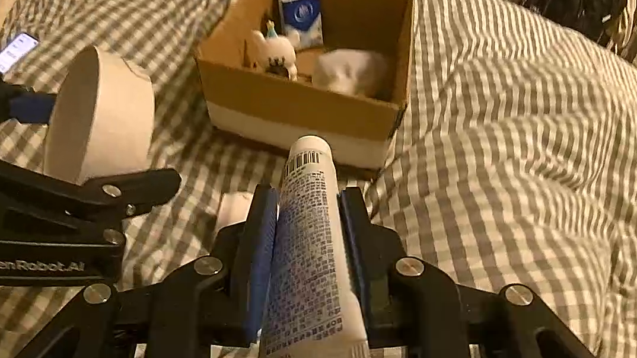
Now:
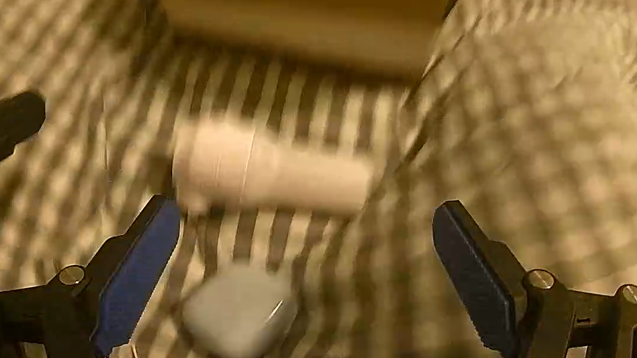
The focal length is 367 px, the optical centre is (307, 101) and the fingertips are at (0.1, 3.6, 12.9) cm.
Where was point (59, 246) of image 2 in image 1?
[139, 260]
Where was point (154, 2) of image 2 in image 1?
[197, 105]
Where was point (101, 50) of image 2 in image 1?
[162, 137]
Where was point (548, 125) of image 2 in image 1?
[449, 202]
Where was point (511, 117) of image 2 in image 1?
[428, 198]
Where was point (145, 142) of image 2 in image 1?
[193, 204]
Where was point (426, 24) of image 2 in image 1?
[379, 140]
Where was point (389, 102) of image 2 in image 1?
[357, 187]
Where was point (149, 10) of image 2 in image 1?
[194, 111]
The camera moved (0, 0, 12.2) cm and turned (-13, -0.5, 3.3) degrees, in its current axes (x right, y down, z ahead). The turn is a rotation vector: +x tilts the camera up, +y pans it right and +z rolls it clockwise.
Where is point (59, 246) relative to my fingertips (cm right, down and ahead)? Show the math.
Match in image 1: (139, 260)
Lens distortion: too large to triangulate
Depth ≈ 14.9 cm
Right of the camera ≈ -13.1 cm
Down from the camera ≈ 7.6 cm
From the fingertips = (right, down, depth) - fingertips = (-13.1, 7.6, 14.9) - (0.1, 3.6, 12.9) = (-13.2, 4.0, 2.0) cm
If I closed now, would that point be between the fingertips? no
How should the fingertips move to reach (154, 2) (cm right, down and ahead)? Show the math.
Match in image 1: (197, 105)
Lens distortion: too large to triangulate
Depth ≈ 25.6 cm
Right of the camera ≈ -11.8 cm
Down from the camera ≈ -7.7 cm
From the fingertips = (right, down, depth) - fingertips = (-11.8, -7.7, 25.6) - (0.1, 3.6, 12.9) = (-11.9, -11.3, 12.7) cm
If I closed now, would that point be between the fingertips? no
